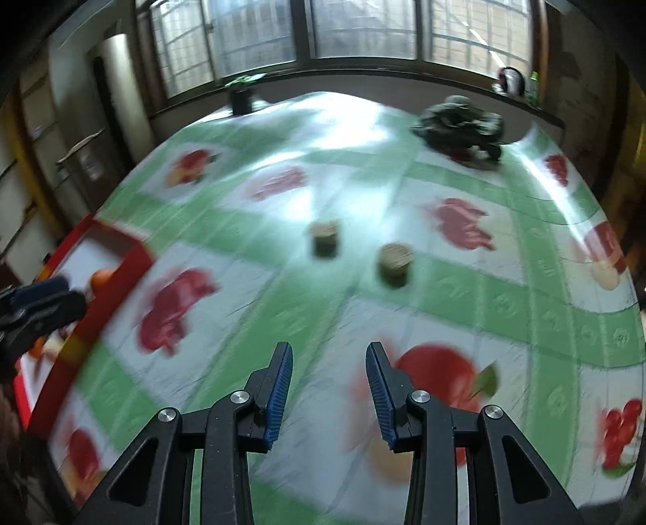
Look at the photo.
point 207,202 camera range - 28.3 centimeters
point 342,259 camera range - 19.8 centimeters
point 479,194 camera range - 25.6 centimeters
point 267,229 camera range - 23.1 centimeters
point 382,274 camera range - 18.5 centimeters
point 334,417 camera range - 12.5 centimeters
